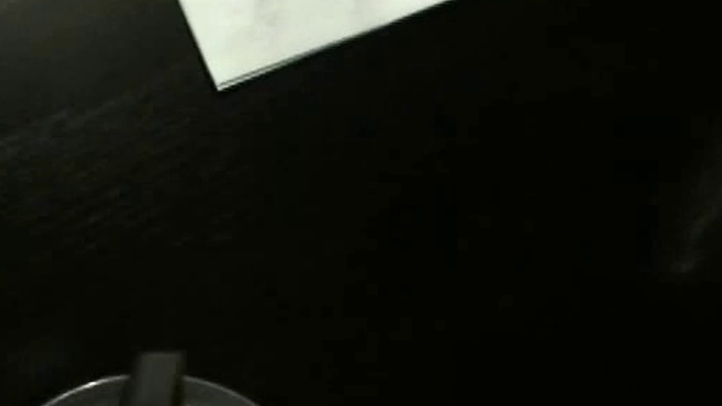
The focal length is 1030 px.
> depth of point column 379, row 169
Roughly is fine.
41 centimetres
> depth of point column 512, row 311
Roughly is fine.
43 centimetres
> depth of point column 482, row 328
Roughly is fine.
42 centimetres
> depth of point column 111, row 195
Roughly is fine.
36 centimetres
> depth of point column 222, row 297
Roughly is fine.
38 centimetres
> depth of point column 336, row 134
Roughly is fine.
40 centimetres
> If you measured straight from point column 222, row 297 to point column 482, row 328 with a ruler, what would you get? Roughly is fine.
11 centimetres
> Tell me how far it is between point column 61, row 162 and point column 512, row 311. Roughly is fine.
19 centimetres
